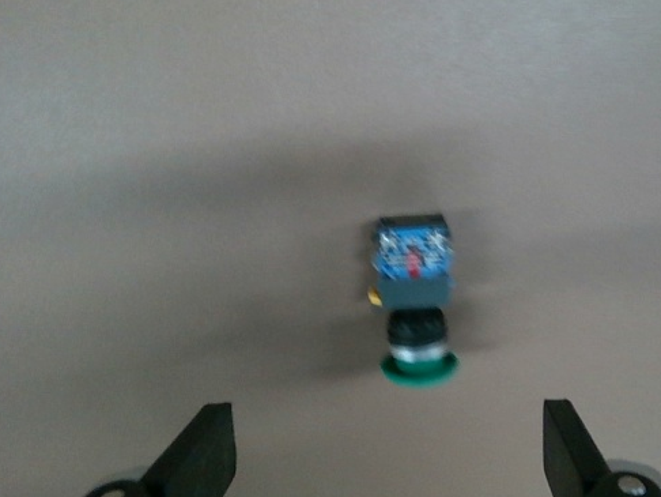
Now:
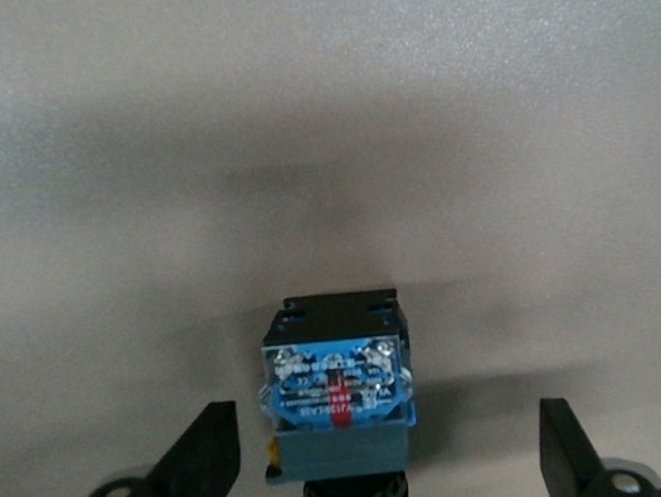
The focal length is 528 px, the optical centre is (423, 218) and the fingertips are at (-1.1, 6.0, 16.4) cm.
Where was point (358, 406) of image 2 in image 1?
[424, 266]
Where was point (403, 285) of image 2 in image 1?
[446, 211]
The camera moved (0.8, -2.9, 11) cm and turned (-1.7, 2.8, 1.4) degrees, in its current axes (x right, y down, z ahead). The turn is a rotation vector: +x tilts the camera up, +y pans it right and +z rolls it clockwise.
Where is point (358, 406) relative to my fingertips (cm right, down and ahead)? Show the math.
Match in image 1: (424, 266)
Lens distortion: small
Corrected for the turn = (424, 266) rotated by (1.7, -2.8, -1.4) degrees = (399, 251)
Parallax in y = 251 − 406 = -155 px
Pixels from centre = 251 − 218 = 33 px
Depth = (focal length × move down − pixels from centre × move ahead) / parallax = (528 × (-2.9) − 33 × 11) / (-155) = (-1531.2 − 363) / (-155) = -1894.2 / (-155) = 12.2 cm
Right of the camera = (x − centre x) × depth / focal length = (358 − 423) × 12.2 / 528 = -1.5 cm
Down from the camera = (y − centre y) × depth / focal length = (406 − 218) × 12.2 / 528 = 4.3 cm
Offset = (right, down, depth) − fingertips = (-1.5, 4.3, 12.2) − (-1.1, 6.0, 16.4) = (-0.4, -1.7, -4.2) cm
Between the fingers? no
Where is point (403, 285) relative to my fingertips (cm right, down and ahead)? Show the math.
Match in image 1: (446, 211)
Lens distortion: small
Corrected for the turn = (446, 211) rotated by (1.7, -2.8, -1.4) degrees = (420, 195)
Parallax in y = 195 − 285 = -90 px
Pixels from centre = 195 − 218 = -23 px
Depth = (focal length × move down − pixels from centre × move ahead) / parallax = (528 × (-2.9) − (-23) × 11) / (-90) = (-1531.2 − (-253)) / (-90) = -1278.2 / (-90) = 14.2 cm
Right of the camera = (x − centre x) × depth / focal length = (403 − 423) × 14.2 / 528 = -0.5 cm
Down from the camera = (y − centre y) × depth / focal length = (285 − 218) × 14.2 / 528 = 1.8 cm
Offset = (right, down, depth) − fingertips = (-0.5, 1.8, 14.2) − (-1.1, 6.0, 16.4) = (0.6, -4.2, -2.2) cm
Between the fingers? no
